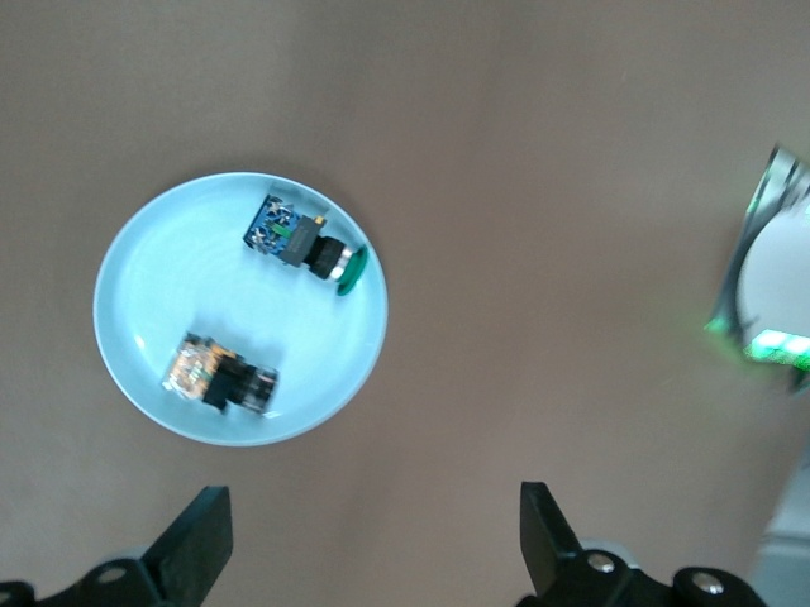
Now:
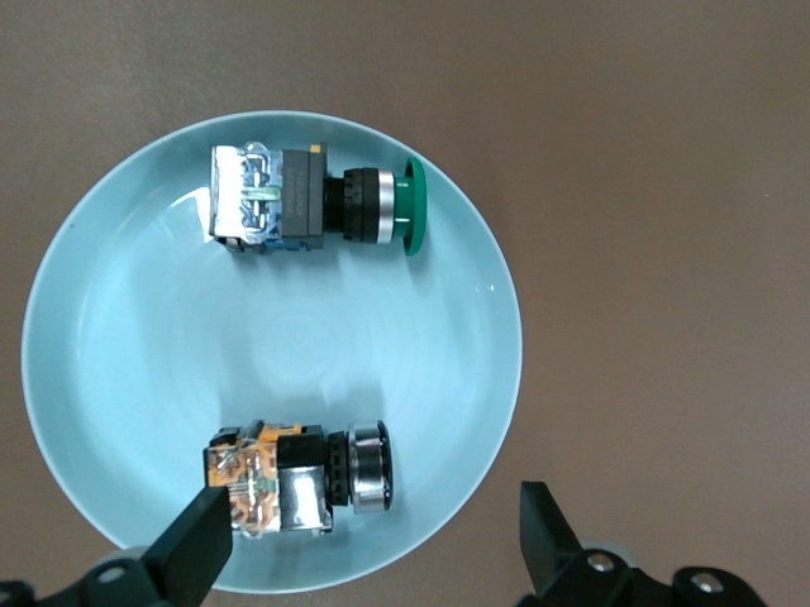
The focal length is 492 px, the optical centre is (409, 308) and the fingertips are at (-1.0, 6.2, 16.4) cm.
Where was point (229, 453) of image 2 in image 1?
[192, 349]
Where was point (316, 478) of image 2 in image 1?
[229, 384]
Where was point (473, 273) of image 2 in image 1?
[366, 318]
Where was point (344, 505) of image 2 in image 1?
[237, 404]
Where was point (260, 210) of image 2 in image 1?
[275, 238]
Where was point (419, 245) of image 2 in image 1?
[346, 293]
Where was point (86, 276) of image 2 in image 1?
[161, 217]
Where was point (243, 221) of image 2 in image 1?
[263, 239]
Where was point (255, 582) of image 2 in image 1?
[167, 420]
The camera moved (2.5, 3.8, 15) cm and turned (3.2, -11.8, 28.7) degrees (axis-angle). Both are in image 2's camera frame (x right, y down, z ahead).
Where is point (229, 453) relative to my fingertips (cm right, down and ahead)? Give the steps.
Same point in image 1: (192, 349)
Lens distortion: small
Corrected for the turn = (192, 349) rotated by (-3.2, 11.8, -28.7) degrees = (348, 443)
Parallax in x = 348 - 229 = 119 px
Pixels from centre = 348 - 409 = -61 px
Depth = (focal length * move right - pixels from centre * move ahead) / parallax = (492 * 2.5 - (-61) * 15) / 119 = (1230 - (-915)) / 119 = 2145 / 119 = 18.0 cm
Right of the camera = (x - centre x) * depth / focal length = (229 - 409) * 18.0 / 492 = -6.6 cm
Down from the camera = (y - centre y) * depth / focal length = (453 - 308) * 18.0 / 492 = 5.3 cm
From the fingertips = (right, down, depth) - fingertips = (-6.6, 5.3, 18.0) - (-1.0, 6.2, 16.4) = (-5.6, -0.9, 1.6) cm
If I closed now, would that point be between the fingertips? no
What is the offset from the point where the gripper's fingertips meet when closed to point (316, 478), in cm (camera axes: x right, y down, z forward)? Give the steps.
Same point in image 1: (229, 384)
Lens distortion: small
Corrected for the turn = (229, 384) rotated by (-3.2, 11.8, -28.7) degrees = (394, 458)
Parallax in x = 394 - 316 = 78 px
Pixels from centre = 394 - 409 = -15 px
Depth = (focal length * move right - pixels from centre * move ahead) / parallax = (492 * 2.5 - (-15) * 15) / 78 = (1230 - (-225)) / 78 = 1455 / 78 = 18.7 cm
Right of the camera = (x - centre x) * depth / focal length = (316 - 409) * 18.7 / 492 = -3.5 cm
Down from the camera = (y - centre y) * depth / focal length = (478 - 308) * 18.7 / 492 = 6.5 cm
From the fingertips = (right, down, depth) - fingertips = (-3.5, 6.5, 18.7) - (-1.0, 6.2, 16.4) = (-2.5, 0.3, 2.3) cm
If I closed now, would that point be between the fingertips? no
